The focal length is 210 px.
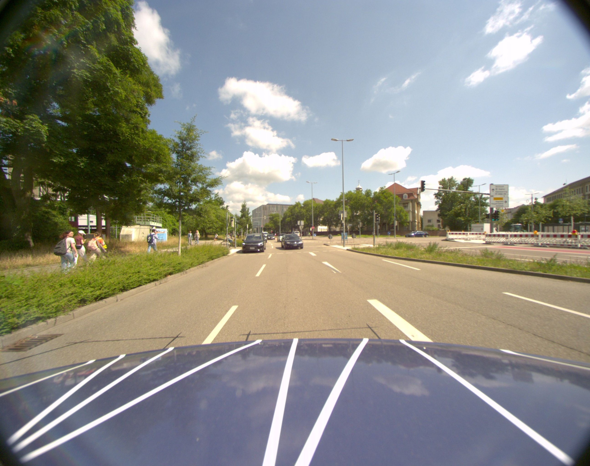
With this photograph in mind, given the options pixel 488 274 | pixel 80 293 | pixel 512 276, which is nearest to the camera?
pixel 80 293

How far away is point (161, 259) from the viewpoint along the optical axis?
818cm

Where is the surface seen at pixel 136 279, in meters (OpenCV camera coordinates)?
(-4.76, 1.30, 6.17)

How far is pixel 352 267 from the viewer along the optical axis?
30.9ft

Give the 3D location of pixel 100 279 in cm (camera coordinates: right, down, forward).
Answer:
(-488, 110, 517)

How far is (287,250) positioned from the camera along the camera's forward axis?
62.7ft

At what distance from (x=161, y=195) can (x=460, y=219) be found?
87.9m

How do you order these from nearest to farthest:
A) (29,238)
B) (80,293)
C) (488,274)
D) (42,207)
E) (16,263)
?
(80,293) < (488,274) < (16,263) < (29,238) < (42,207)

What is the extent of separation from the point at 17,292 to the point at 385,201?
3230 inches

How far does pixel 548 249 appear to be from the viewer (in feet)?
47.1

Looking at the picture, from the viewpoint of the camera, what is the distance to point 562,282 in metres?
5.54

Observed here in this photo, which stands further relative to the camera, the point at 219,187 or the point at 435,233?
the point at 435,233

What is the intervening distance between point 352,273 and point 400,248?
8.45 meters

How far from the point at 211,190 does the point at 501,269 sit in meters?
12.7

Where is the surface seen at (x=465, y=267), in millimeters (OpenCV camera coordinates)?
(6568, 1254, 8022)

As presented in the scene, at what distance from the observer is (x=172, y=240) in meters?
22.9

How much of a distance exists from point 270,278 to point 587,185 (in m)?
129

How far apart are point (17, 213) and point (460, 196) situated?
9812 centimetres

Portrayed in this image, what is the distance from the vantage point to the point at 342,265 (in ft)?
32.9

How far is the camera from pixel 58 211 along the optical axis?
3600 centimetres

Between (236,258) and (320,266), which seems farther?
(236,258)

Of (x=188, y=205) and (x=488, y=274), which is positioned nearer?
(x=488, y=274)

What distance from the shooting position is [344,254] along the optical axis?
1442 centimetres
